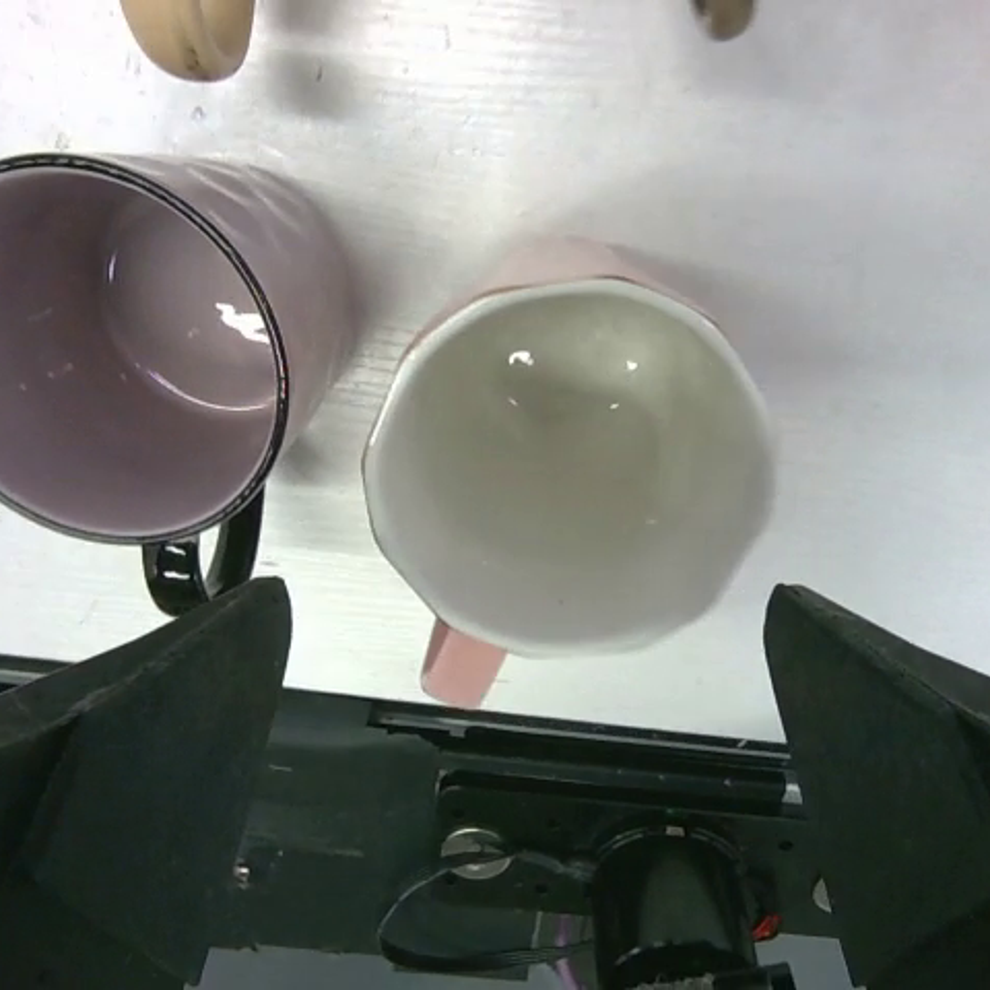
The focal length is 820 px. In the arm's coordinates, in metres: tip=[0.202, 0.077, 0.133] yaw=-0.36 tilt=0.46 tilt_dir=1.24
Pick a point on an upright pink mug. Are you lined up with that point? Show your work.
Upright pink mug: pixel (568, 465)
Spot straight below the gripper: (544, 397)
Offset right in the picture ≈ 0.007 m
Offset up in the picture ≈ -0.019 m
Picture right, in the arm's axes = (cos(yaw), sin(yaw)) = (cos(-0.36), sin(-0.36)) = (0.936, -0.352)
Picture up, in the arm's axes = (-sin(yaw), cos(yaw)) = (0.352, 0.936)
Move = offset right * picture right + offset up * picture up = 0.007 * (0.936, -0.352) + (-0.019) * (0.352, 0.936) = (0.000, -0.020) m
New position = tip + move = (0.202, 0.077) + (0.000, -0.020) = (0.202, 0.057) m
Length of the move = sqrt(0.000^2 + (-0.020)^2) = 0.02000 m
Lined up (within 0.02 m)? 0.02000 >= 0.02, so no
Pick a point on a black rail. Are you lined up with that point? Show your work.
Black rail: pixel (588, 743)
Spot straight below the gripper: (544, 397)
Offset right in the picture ≈ 0.018 m
Offset up in the picture ≈ -0.147 m
Picture right, in the arm's axes = (cos(yaw), sin(yaw)) = (cos(-0.36), sin(-0.36)) = (0.936, -0.352)
Picture up, in the arm's axes = (-sin(yaw), cos(yaw)) = (0.352, 0.936)
Move = offset right * picture right + offset up * picture up = 0.018 * (0.936, -0.352) + (-0.147) * (0.352, 0.936) = (-0.035, -0.144) m
New position = tip + move = (0.202, 0.077) + (-0.035, -0.144) = (0.167, -0.067) m
Length of the move = sqrt((-0.035)^2 + (-0.144)^2) = 0.148 m
Lined up (within 0.02 m)? 0.148 >= 0.02, so no
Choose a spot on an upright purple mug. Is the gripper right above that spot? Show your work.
Upright purple mug: pixel (93, 341)
Spot straight below the gripper: (544, 397)
Offset right in the picture ≈ -0.135 m
Offset up in the picture ≈ 0.023 m
Picture right, in the arm's axes = (cos(yaw), sin(yaw)) = (cos(-0.36), sin(-0.36)) = (0.936, -0.352)
Picture up, in the arm's axes = (-sin(yaw), cos(yaw)) = (0.352, 0.936)
Move = offset right * picture right + offset up * picture up = -0.135 * (0.936, -0.352) + 0.023 * (0.352, 0.936) = (-0.118, 0.069) m
New position = tip + move = (0.202, 0.077) + (-0.118, 0.069) = (0.084, 0.146) m
Length of the move = sqrt((-0.118)^2 + 0.069^2) = 0.137 m
Lined up (within 0.02 m)? 0.137 >= 0.02, so no
